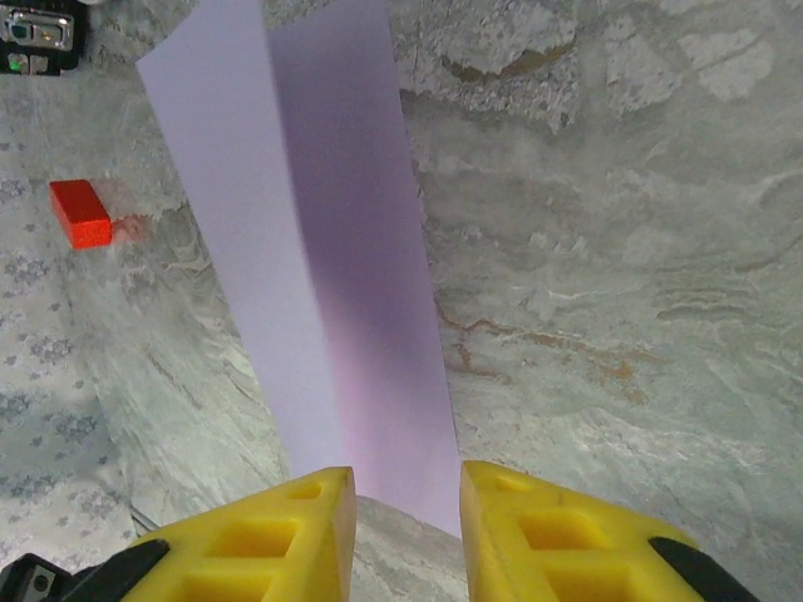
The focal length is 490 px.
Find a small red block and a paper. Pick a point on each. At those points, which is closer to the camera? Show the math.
Small red block: at (82, 216), depth ≈ 41.2 cm
Paper: at (282, 122), depth ≈ 20.3 cm
Comparison: 20.3 < 41.2
Answer: paper
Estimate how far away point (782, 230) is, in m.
0.093
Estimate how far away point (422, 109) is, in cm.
14.9
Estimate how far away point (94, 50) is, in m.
0.347
